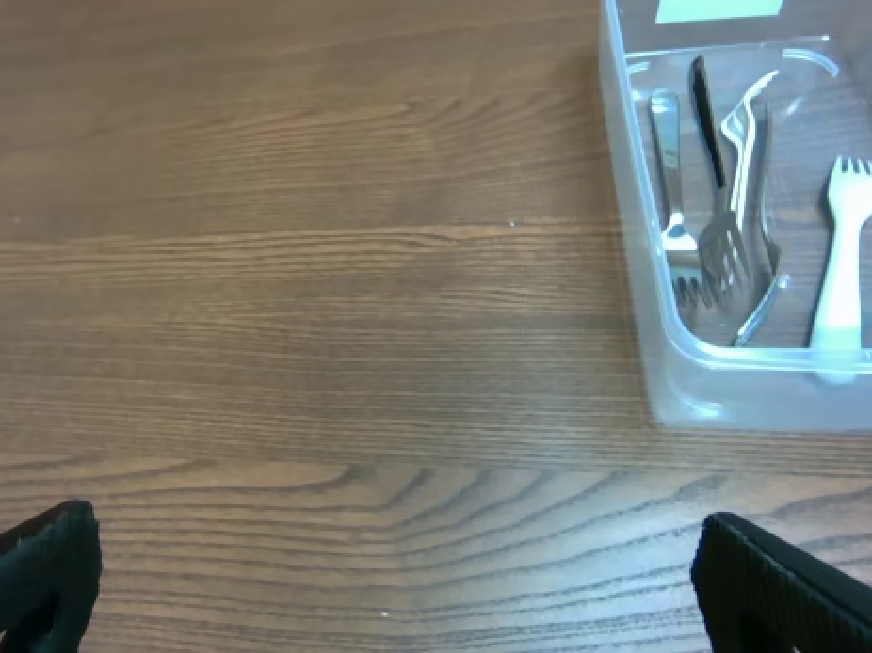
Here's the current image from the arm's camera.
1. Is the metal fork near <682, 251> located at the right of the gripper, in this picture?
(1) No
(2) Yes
2
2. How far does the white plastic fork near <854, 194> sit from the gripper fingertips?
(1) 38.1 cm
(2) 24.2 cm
1
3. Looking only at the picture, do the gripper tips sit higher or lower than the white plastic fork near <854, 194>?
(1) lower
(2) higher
1
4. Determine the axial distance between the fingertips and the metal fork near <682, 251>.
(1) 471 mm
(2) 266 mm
2
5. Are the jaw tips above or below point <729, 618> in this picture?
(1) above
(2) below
1
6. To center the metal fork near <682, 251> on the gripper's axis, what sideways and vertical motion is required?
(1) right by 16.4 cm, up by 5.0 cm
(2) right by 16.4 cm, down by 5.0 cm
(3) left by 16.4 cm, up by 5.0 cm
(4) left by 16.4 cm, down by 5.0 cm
2
